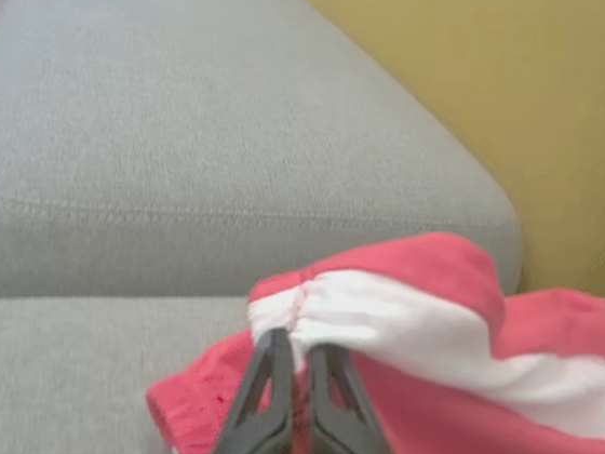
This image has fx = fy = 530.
In this picture, how far from the camera is the surface at <273, 438>? (in centimetres) around 7.5 centimeters
is the surface at <241, 178> more distant from the lens than the surface at <537, 139>
True or false? false
how far is the surface at <204, 250> from the surface at <203, 146> in real life
(in centimetres) around 9.6 centimeters
What distance is the surface at <550, 410> from the camera at? (in centimetres) around 13.6 centimeters
What's the camera's distance to the surface at <204, 250>? (in centimetres) around 42.4 centimeters
please estimate depth for the surface at <576, 443>
(in centimetres) around 13.4 centimeters
What's the distance from my viewpoint to the surface at <203, 146>? (in centimetres) around 46.5 centimeters
